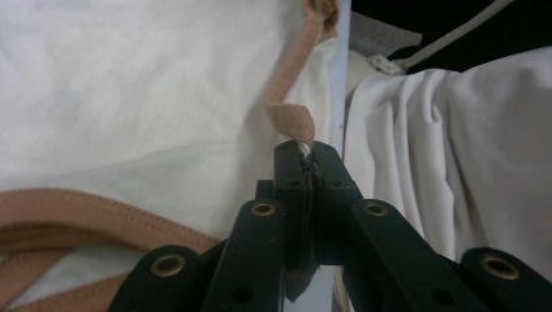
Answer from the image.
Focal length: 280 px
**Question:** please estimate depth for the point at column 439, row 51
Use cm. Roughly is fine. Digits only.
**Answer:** 30

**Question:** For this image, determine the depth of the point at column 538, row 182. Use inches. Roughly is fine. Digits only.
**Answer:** 6

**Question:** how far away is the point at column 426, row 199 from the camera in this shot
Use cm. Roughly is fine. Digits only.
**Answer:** 18

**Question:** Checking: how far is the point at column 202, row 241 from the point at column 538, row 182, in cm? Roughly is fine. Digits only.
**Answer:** 17

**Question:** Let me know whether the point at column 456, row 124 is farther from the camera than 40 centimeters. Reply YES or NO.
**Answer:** NO

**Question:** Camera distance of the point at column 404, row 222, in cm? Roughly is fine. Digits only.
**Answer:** 7

